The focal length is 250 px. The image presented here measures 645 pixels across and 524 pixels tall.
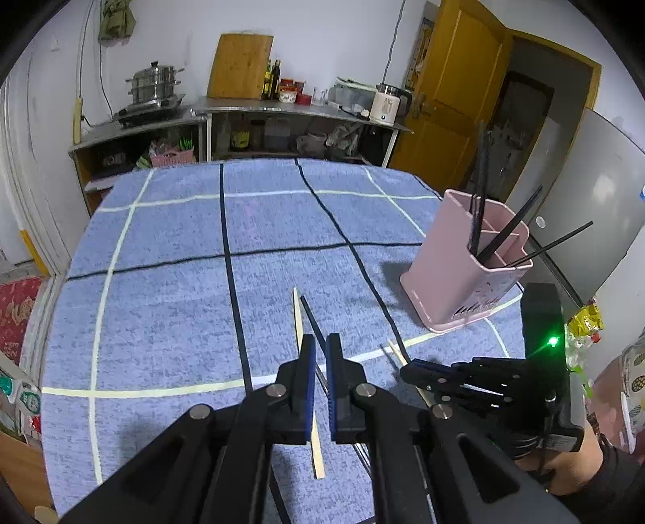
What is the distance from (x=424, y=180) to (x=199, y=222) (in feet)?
5.798

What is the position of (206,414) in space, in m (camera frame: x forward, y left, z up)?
(0.064, 0.035, -0.043)

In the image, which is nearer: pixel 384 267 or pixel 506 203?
pixel 384 267

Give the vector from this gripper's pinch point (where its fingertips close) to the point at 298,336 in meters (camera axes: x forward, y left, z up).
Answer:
(0.109, 0.020, -0.024)

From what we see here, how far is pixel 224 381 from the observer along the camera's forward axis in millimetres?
194

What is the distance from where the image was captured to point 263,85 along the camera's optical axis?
1091 millimetres

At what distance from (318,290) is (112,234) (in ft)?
1.050

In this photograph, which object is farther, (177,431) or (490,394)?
(490,394)

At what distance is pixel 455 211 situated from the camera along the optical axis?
0.727ft

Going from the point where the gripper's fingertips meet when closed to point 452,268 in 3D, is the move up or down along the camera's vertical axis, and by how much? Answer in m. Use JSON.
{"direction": "up", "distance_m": 0.044}

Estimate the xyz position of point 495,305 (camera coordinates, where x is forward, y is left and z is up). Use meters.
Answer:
(0.331, -0.290, -0.046)

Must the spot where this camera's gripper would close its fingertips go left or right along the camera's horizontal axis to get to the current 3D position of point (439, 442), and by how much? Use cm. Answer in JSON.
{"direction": "right", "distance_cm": 3.4}

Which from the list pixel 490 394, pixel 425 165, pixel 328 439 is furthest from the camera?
pixel 425 165

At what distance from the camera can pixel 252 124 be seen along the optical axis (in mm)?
1230

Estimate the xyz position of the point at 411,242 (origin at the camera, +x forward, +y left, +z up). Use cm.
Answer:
(39.3, -15.4, 5.7)

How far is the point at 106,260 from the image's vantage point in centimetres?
24.0

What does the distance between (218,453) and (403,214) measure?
475 millimetres

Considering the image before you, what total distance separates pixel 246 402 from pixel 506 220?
1.250 ft

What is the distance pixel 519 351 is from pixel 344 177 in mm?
474

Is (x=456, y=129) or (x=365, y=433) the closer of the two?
(x=365, y=433)

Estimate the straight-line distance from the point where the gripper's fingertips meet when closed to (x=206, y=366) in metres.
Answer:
0.131

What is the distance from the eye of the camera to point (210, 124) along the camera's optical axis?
0.890 metres

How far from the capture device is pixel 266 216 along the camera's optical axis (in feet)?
1.189

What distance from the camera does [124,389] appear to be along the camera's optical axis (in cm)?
15.7

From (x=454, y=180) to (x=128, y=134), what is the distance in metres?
2.256

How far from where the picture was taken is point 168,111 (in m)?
0.763

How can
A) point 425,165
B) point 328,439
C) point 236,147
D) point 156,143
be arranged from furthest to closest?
point 425,165 > point 236,147 > point 156,143 > point 328,439
